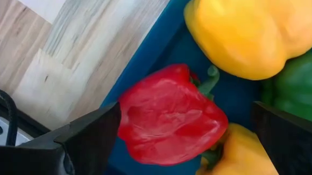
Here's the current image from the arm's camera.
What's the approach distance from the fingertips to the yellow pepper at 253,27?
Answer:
It's 9 mm.
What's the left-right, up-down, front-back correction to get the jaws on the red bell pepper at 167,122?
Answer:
11 mm left, 12 mm down and 5 mm forward from the fingertips.
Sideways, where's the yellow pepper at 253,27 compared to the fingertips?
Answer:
Best guess: 39 mm right.
